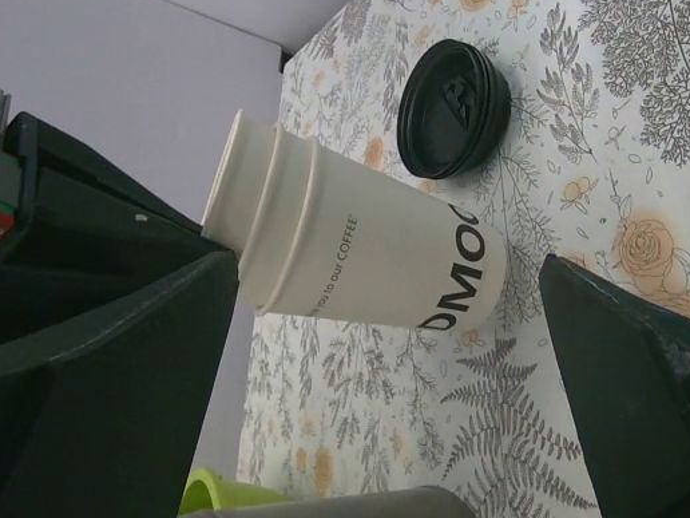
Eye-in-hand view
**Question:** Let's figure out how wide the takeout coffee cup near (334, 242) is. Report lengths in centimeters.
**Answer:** 7.0

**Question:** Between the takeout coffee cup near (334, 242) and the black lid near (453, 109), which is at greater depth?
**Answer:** black lid

